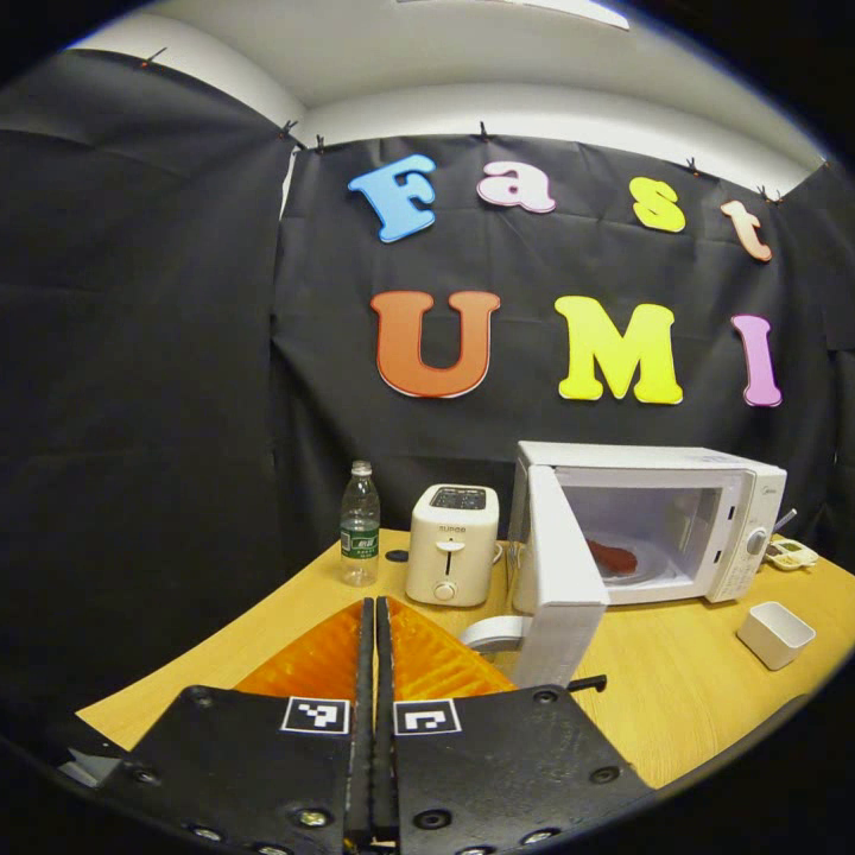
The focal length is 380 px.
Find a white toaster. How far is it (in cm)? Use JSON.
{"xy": [455, 518], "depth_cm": 45.5}
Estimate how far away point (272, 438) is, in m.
0.880
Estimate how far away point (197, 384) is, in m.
0.707
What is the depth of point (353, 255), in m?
0.889
